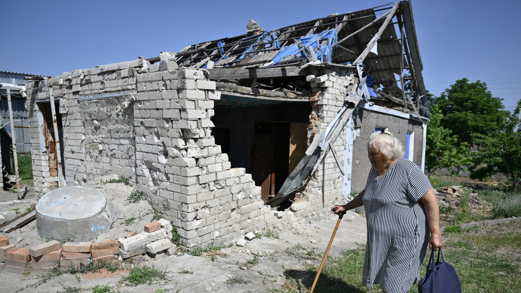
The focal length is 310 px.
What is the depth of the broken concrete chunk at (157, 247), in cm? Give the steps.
Edges: (146, 251), (170, 241)
Actual size ≈ 37.1 cm
Size in pixels = sqrt((170 - 146)^2 + (251 - 241)^2) = 26 px
Distance = focal length * actual size / size in pixels = 310 * 37.1 / 26 = 442.3 cm
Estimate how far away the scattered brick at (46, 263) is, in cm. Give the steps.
Edges: (30, 265), (58, 263)
Actual size ≈ 36.9 cm
Size in pixels = sqrt((58 - 30)^2 + (265 - 263)^2) = 28 px
Distance = focal length * actual size / size in pixels = 310 * 36.9 / 28 = 408.5 cm
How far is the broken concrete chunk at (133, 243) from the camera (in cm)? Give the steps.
Edges: (120, 246), (147, 238)
Actual size ≈ 39.6 cm
Size in pixels = sqrt((147 - 120)^2 + (246 - 238)^2) = 28 px
Distance = focal length * actual size / size in pixels = 310 * 39.6 / 28 = 438.4 cm
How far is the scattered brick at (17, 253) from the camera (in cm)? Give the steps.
Edges: (5, 253), (30, 257)
Actual size ≈ 33.6 cm
Size in pixels = sqrt((30 - 5)^2 + (257 - 253)^2) = 25 px
Distance = focal length * actual size / size in pixels = 310 * 33.6 / 25 = 416.6 cm
